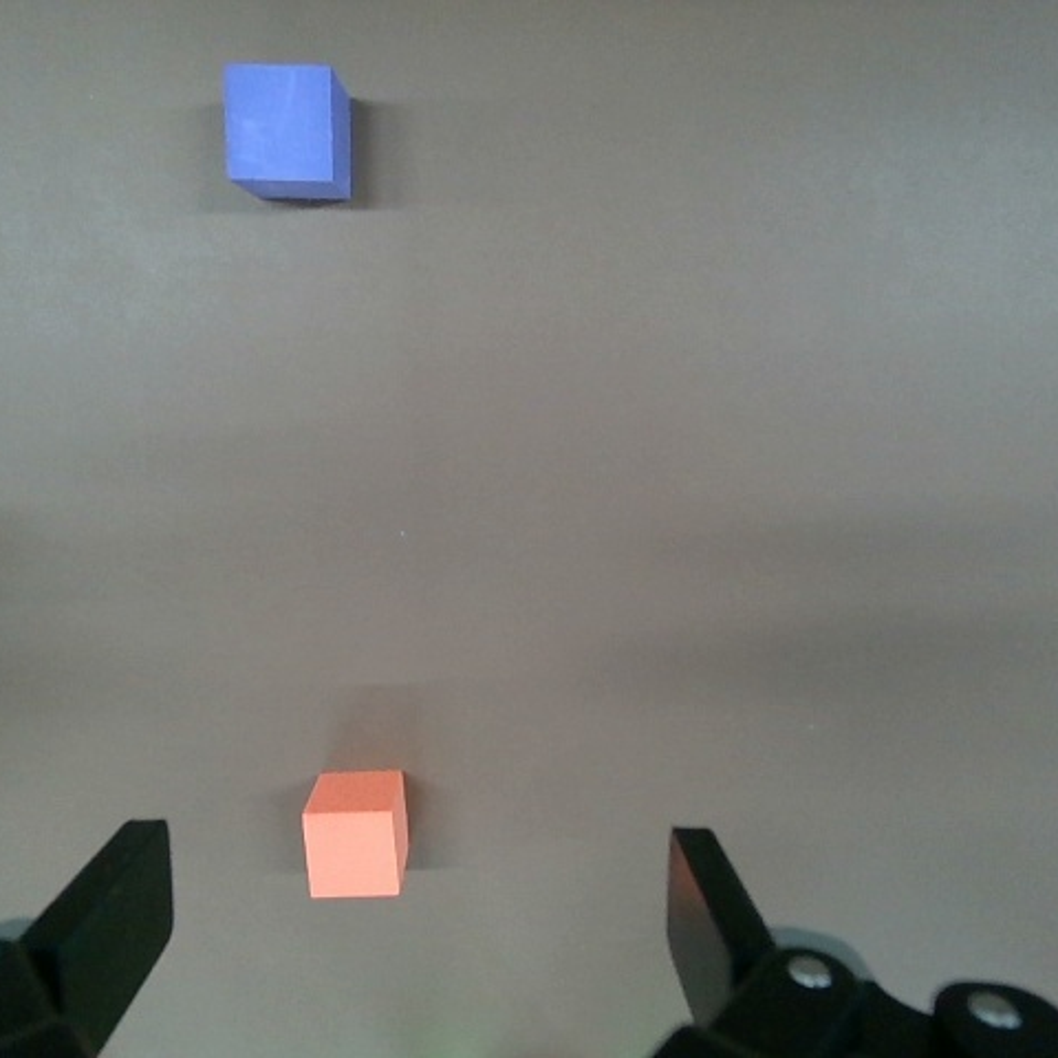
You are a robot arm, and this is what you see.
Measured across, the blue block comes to 7 centimeters.
